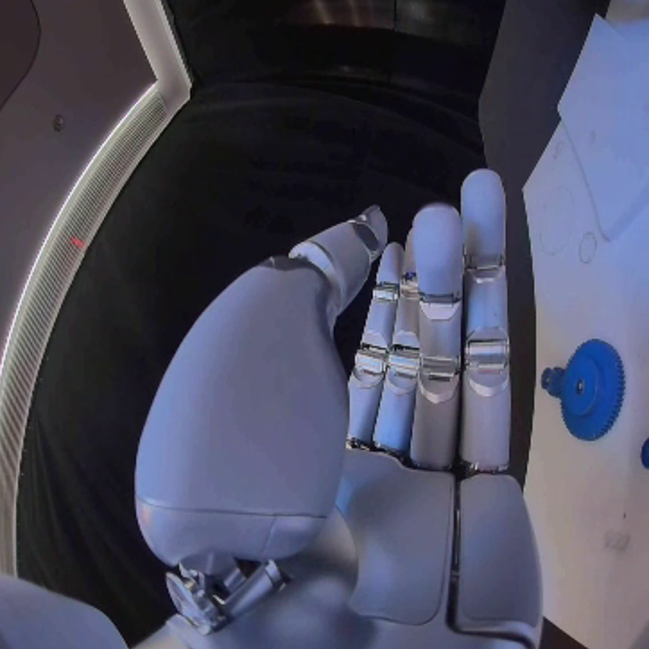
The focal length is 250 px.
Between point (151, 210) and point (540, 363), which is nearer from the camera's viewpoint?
point (540, 363)

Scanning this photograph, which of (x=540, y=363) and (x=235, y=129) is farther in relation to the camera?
(x=235, y=129)

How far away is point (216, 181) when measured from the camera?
32.79 inches

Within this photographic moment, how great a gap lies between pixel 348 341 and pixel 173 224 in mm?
756

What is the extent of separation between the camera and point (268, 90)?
965 mm

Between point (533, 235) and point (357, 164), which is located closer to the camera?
point (533, 235)

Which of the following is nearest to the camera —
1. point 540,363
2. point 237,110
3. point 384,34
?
point 540,363

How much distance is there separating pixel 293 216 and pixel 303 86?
646 mm

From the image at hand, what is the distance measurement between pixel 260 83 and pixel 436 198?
3.315 feet

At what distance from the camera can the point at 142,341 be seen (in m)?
0.69

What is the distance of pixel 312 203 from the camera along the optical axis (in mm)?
746

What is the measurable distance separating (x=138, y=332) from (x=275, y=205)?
23.29 inches

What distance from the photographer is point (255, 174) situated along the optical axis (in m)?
0.81

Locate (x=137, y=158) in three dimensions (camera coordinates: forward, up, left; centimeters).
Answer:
(95.3, 69.1, 100.2)

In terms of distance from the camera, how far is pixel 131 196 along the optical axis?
904 millimetres

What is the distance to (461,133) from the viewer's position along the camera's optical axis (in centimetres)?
76.9

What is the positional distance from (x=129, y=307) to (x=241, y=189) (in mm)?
546

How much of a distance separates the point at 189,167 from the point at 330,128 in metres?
0.63

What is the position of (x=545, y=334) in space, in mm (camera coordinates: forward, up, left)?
(199, -12, -237)

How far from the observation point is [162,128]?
3.371ft

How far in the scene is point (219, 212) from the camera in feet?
2.58

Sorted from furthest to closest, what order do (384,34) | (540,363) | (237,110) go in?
(237,110)
(384,34)
(540,363)

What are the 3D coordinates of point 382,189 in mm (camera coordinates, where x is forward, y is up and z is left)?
(731, 349, -189)
